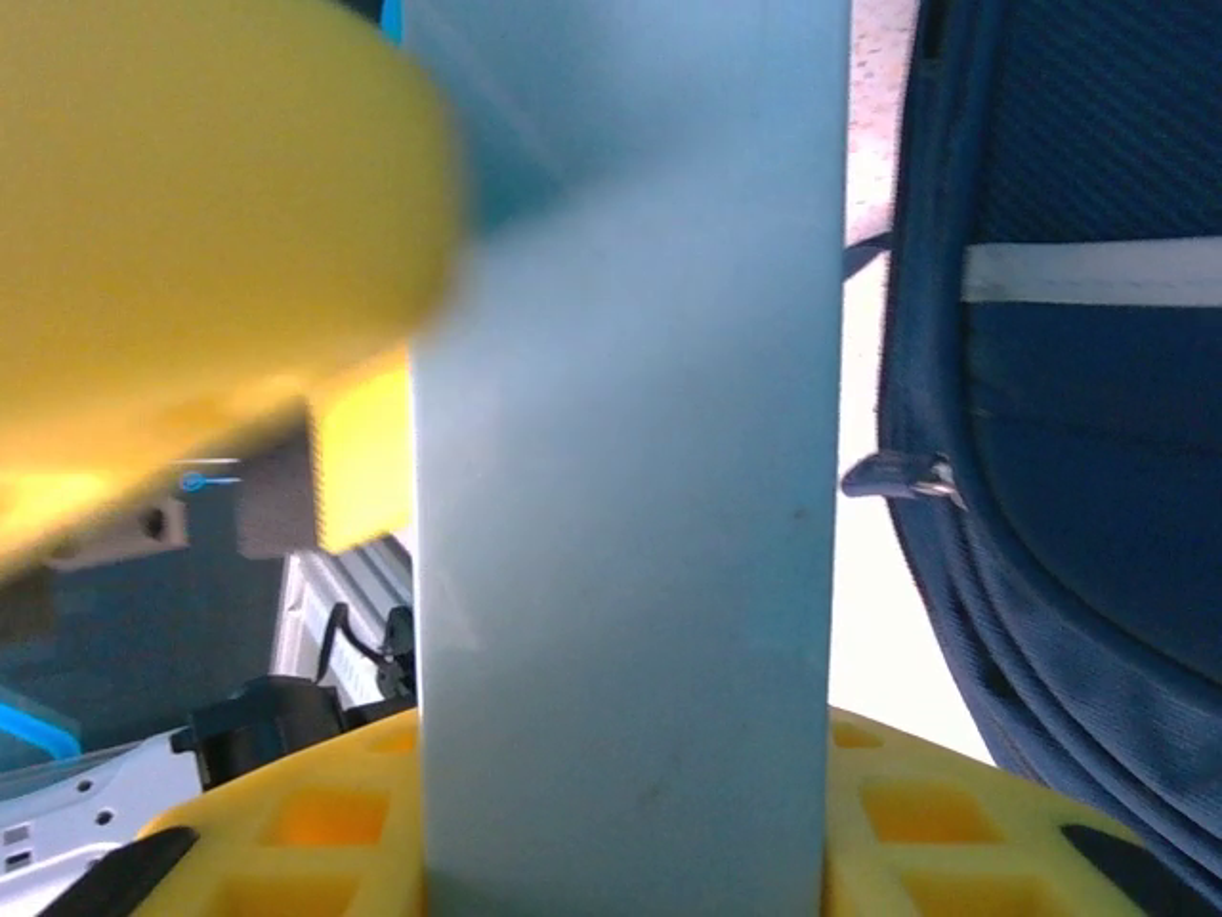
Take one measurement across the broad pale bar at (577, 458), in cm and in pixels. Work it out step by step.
Actual span ≈ 3.2 cm
Opposite edges: (415, 458), (835, 458)
Apparent span = 835 − 415 = 420 px
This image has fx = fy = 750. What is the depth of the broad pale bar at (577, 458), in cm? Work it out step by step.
Distance from the camera = focal length × actual span / apparent span = 750 × 3.2 / 420 = 5.7 cm
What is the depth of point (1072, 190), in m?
0.111
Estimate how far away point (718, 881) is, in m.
0.060
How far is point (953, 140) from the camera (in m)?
0.128
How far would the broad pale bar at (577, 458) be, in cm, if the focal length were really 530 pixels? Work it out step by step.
Distance from the camera = focal length × actual span / apparent span = 530 × 3.2 / 420 = 4.0 cm
